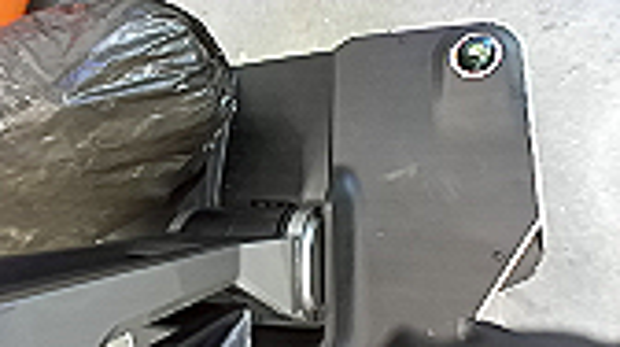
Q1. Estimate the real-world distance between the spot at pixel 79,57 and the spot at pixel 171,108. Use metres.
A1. 0.076 meters

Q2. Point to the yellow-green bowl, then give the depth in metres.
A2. Not in this picture

